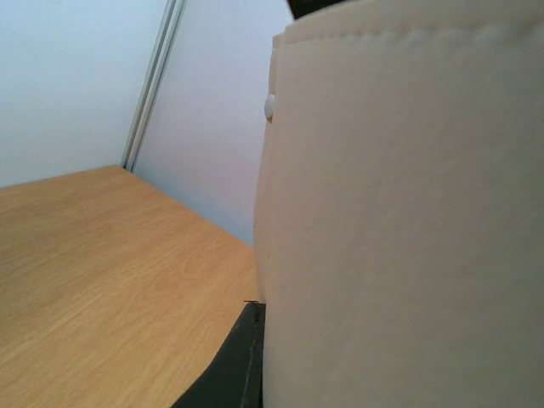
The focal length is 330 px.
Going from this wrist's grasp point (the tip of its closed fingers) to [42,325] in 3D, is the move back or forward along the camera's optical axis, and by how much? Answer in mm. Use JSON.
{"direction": "forward", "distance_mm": 328}

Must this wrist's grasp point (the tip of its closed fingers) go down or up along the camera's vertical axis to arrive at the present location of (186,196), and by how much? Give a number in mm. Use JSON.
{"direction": "up", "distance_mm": 46}

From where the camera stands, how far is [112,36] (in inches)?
26.21

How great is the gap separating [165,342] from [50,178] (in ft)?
1.507

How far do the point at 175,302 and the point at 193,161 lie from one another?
1.336 ft

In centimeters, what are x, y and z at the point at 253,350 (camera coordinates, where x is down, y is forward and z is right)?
(3.0, 6.7, -0.3)

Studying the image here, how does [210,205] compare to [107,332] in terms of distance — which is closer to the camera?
[107,332]

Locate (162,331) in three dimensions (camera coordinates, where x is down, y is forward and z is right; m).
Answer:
(0.194, 0.493, -0.159)

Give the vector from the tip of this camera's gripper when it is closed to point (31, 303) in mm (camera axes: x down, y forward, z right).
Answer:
(103, 348, -320)

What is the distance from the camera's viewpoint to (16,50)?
0.521m

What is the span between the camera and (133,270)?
0.574m

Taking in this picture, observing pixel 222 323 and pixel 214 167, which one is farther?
pixel 214 167

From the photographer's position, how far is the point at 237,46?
0.749 metres

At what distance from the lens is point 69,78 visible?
626mm

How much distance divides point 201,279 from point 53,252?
0.252 meters

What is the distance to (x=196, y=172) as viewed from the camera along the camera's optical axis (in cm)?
85.9

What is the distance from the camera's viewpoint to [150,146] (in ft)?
2.902

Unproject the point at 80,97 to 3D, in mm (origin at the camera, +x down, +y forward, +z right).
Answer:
(-212, 671, -385)

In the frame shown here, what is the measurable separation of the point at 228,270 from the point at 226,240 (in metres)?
0.114

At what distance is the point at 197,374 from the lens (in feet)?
1.507

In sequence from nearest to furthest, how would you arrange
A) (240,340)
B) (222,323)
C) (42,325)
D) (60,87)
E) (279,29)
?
(240,340) → (42,325) → (222,323) → (60,87) → (279,29)

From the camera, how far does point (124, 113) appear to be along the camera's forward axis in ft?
2.661

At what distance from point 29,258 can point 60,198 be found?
0.621 feet

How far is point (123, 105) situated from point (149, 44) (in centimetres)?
15.4

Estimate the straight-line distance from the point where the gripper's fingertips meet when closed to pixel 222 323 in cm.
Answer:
50.1

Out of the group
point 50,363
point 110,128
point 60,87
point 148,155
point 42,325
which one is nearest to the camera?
point 50,363

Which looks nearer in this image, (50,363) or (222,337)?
(50,363)
